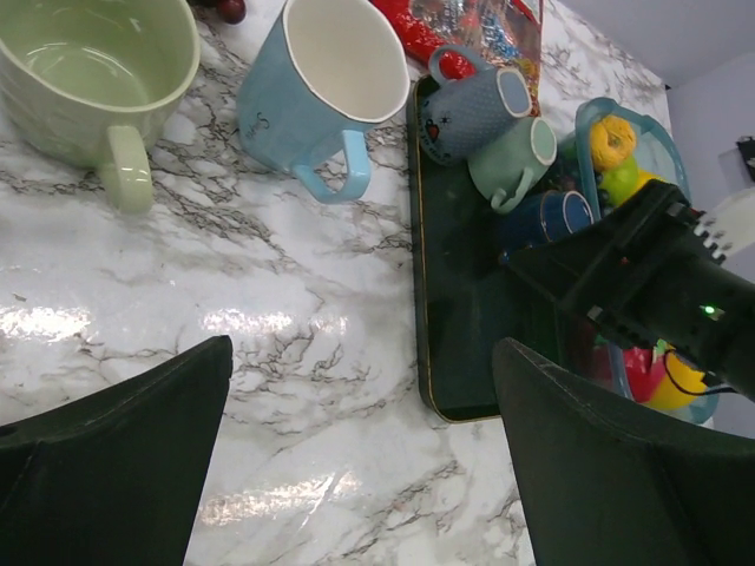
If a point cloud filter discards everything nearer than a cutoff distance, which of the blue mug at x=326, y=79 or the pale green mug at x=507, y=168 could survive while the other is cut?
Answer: The pale green mug
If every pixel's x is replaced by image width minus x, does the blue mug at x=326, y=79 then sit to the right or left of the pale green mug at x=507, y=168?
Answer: Right
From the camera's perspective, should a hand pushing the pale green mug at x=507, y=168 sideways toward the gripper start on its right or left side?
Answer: Right
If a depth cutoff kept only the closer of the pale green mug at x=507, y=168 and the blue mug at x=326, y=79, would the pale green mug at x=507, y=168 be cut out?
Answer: Yes
